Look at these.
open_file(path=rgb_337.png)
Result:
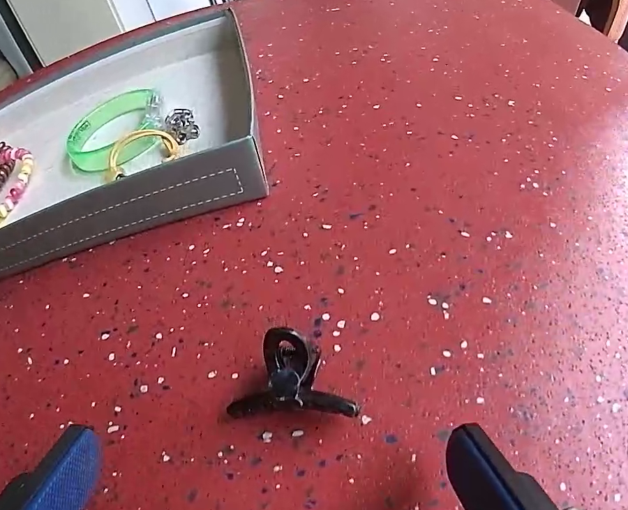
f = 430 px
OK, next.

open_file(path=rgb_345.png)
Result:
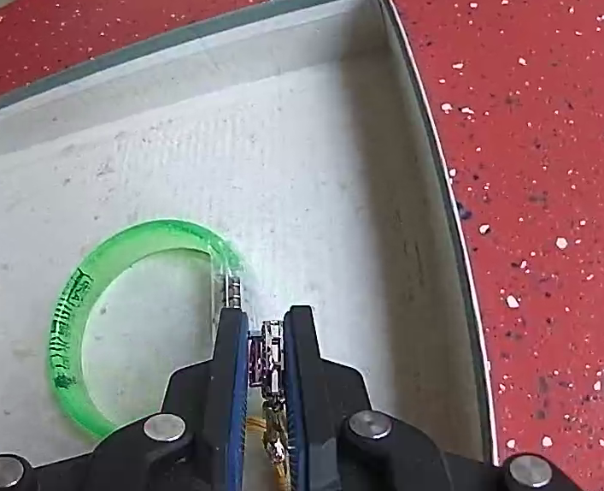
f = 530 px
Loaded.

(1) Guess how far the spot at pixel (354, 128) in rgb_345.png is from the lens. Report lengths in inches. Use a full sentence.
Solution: From the lens, the spot at pixel (354, 128) in rgb_345.png is about 7 inches away.
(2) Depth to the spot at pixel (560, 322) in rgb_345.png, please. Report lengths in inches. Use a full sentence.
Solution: The spot at pixel (560, 322) in rgb_345.png is at a depth of 5 inches.
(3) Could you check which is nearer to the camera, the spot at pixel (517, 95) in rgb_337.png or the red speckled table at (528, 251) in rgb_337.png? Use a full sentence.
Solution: Of the spot at pixel (517, 95) in rgb_337.png and the red speckled table at (528, 251) in rgb_337.png, the lower depth value goes to the red speckled table at (528, 251) in rgb_337.png.
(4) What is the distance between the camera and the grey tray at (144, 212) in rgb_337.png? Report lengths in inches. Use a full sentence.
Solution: From the lens, the grey tray at (144, 212) in rgb_337.png is about 8 inches away.
